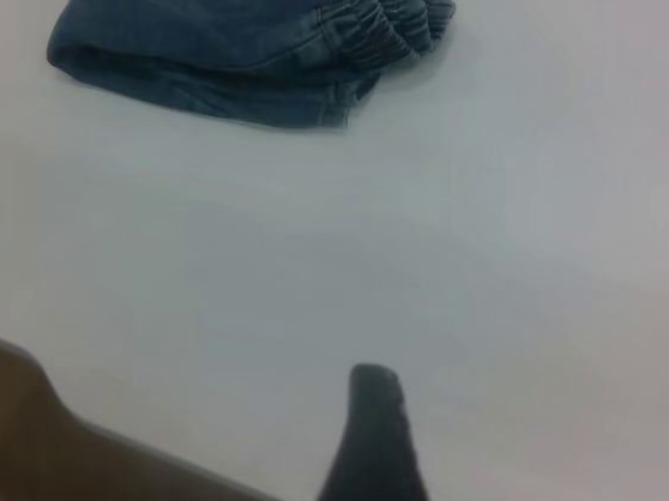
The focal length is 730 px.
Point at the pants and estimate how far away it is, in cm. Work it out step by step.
Position in the image: (227, 23)
Edges: (54, 27), (447, 27)
Span in pixels = 447 - 54 = 393 px
True span ≈ 29.6 cm
Depth = focal length * true span / span in pixels = 730 * 29.6 / 393 = 55.0 cm
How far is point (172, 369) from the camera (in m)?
0.437
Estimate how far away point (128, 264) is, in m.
0.479
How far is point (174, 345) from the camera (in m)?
0.445
